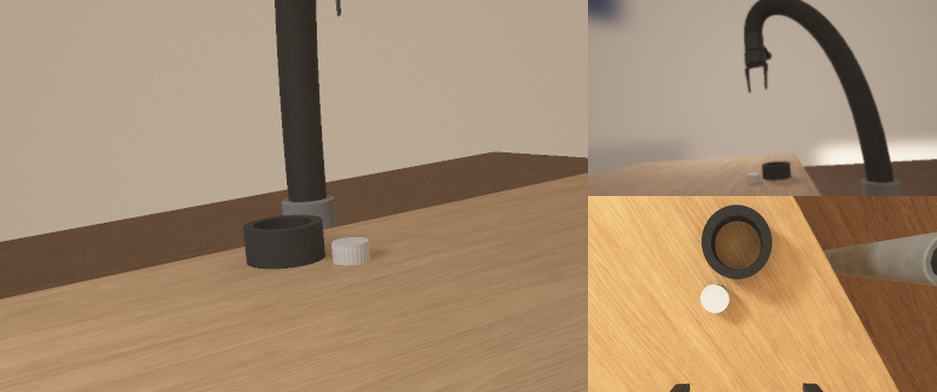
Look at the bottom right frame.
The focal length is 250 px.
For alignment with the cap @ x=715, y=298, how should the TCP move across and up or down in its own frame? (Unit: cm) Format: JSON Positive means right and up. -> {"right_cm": -5.1, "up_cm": 0.8}
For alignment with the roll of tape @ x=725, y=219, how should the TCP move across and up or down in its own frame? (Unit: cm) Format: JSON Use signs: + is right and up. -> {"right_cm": -3.0, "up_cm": 12.7}
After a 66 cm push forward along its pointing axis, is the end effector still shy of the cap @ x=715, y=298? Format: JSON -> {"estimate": false}
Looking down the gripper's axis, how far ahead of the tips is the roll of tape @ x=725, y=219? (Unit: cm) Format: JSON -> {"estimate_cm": 26.7}
